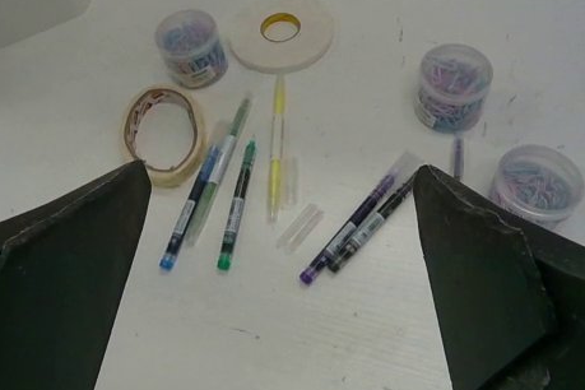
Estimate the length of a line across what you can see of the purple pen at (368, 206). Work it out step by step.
True span ≈ 14.0 cm
Opposite edges: (302, 279), (414, 157)
Span in pixels = √((414 - 302)² + (279 - 157)²) = 166 px
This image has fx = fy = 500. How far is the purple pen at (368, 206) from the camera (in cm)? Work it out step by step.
Depth = focal length × true span / span in pixels = 500 × 14.0 / 166 = 42.2 cm
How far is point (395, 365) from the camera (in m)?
0.341
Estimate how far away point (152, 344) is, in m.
0.363
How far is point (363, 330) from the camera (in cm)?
35.5
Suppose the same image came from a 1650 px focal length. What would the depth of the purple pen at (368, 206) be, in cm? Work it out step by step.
Depth = focal length × true span / span in pixels = 1650 × 14.0 / 166 = 139.2 cm
